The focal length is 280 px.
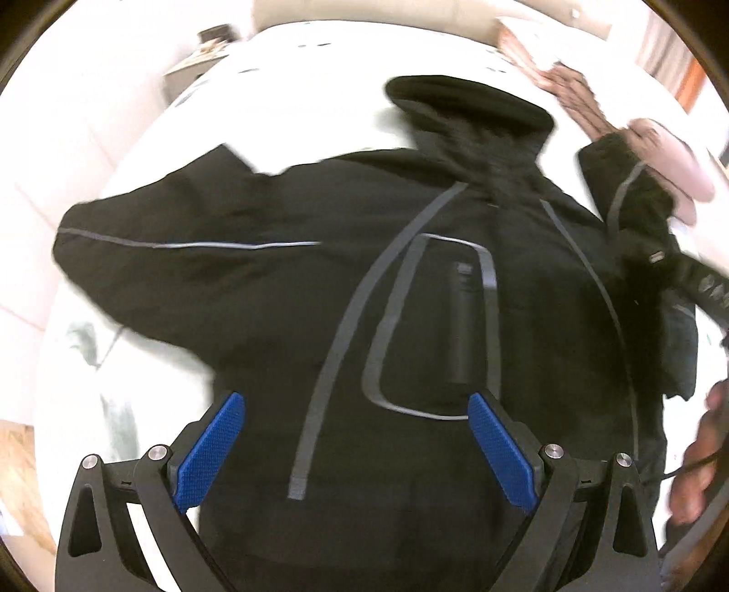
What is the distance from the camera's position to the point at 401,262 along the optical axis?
235 mm

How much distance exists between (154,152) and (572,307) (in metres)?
0.633

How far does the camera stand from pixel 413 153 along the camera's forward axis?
0.278m

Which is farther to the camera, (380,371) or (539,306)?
(539,306)

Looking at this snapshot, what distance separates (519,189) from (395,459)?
324 mm

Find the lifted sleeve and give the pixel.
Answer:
[638,205]

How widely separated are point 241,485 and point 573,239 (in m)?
0.427

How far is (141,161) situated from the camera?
0.312 m

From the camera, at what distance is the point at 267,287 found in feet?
0.692

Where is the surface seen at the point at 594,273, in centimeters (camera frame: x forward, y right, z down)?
(25.4, 29.0, -4.5)

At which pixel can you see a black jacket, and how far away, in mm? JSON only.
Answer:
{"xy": [255, 292], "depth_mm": 209}

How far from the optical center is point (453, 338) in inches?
8.48

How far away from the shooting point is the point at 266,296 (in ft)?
0.684

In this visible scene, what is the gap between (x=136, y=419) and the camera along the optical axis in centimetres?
17.8

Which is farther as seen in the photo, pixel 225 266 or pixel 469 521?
pixel 225 266

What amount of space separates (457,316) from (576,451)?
18.2 cm

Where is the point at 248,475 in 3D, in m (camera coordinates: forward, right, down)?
(0.161, -0.078, 0.116)

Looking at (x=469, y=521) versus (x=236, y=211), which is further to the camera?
(x=236, y=211)

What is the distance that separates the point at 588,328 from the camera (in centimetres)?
22.6
